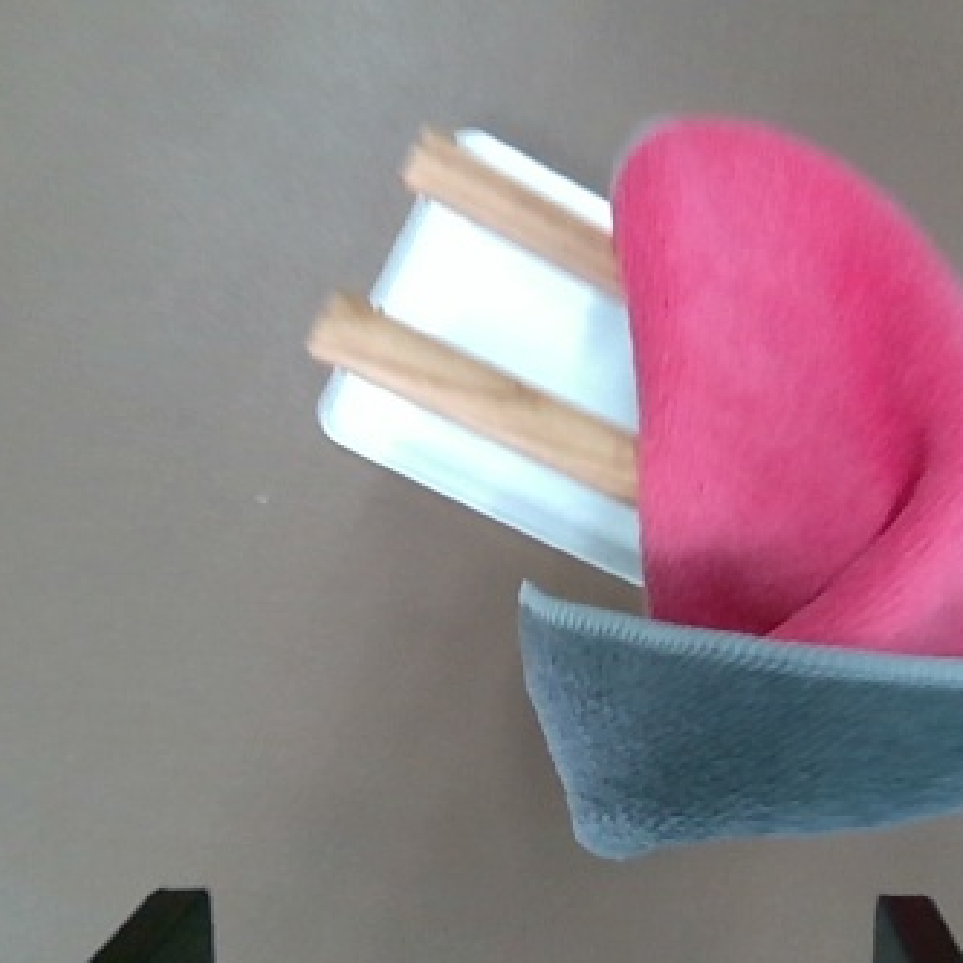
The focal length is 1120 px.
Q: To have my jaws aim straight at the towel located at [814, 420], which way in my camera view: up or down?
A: Up
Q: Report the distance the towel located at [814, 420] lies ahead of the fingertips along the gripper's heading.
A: 0.083 m
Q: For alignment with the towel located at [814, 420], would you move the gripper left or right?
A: Right
